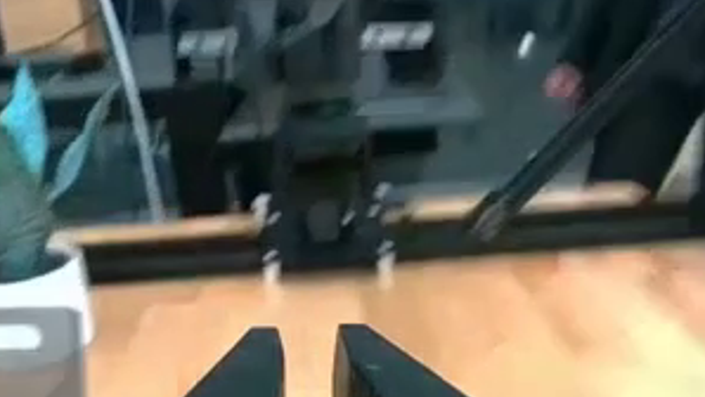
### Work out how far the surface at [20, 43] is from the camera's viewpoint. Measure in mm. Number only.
1195

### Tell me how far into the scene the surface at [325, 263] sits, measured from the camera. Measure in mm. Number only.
726

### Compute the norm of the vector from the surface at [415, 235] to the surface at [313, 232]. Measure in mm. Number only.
99

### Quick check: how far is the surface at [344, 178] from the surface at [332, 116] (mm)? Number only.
62

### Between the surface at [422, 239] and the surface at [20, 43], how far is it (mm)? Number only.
810

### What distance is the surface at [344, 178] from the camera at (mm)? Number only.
724

